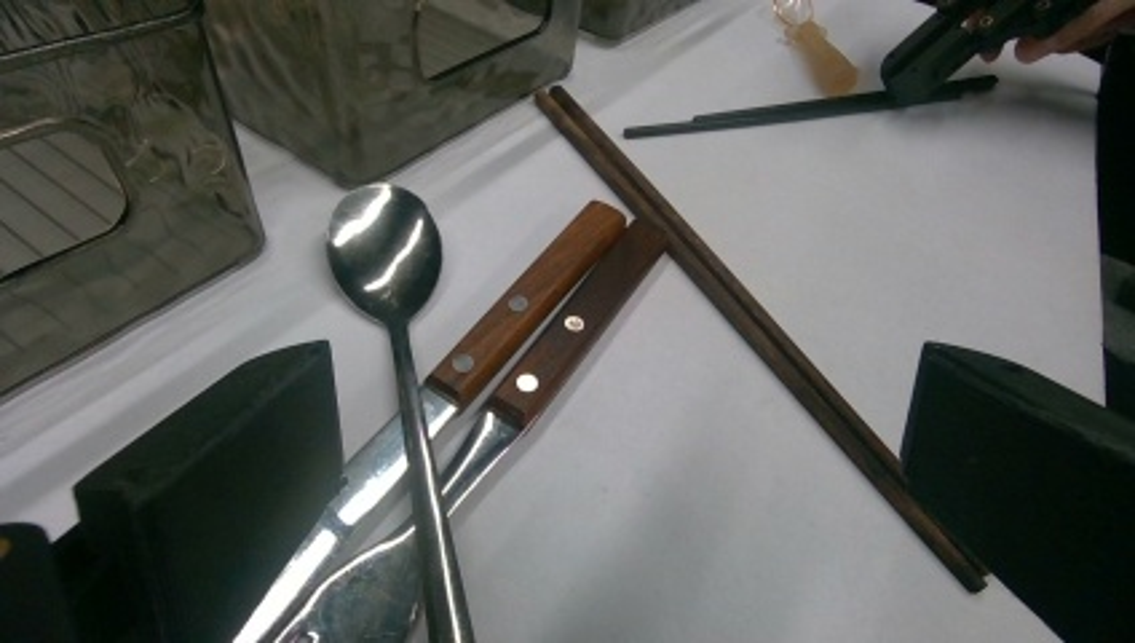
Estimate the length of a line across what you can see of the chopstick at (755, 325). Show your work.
True span ≈ 24.6 cm
Edge pixels: (548, 92), (984, 583)
Apparent span = √((984 − 548)² + (583 − 92)²) = 657 px
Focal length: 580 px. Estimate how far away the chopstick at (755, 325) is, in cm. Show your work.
Distance from the camera = focal length × true span / apparent span = 580 × 24.6 / 657 = 21.7 cm
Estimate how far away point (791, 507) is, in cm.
15.6
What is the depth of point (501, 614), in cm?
12.9
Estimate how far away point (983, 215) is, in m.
0.270
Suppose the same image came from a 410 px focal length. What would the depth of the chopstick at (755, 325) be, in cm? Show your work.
Distance from the camera = focal length × true span / apparent span = 410 × 24.6 / 657 = 15.4 cm
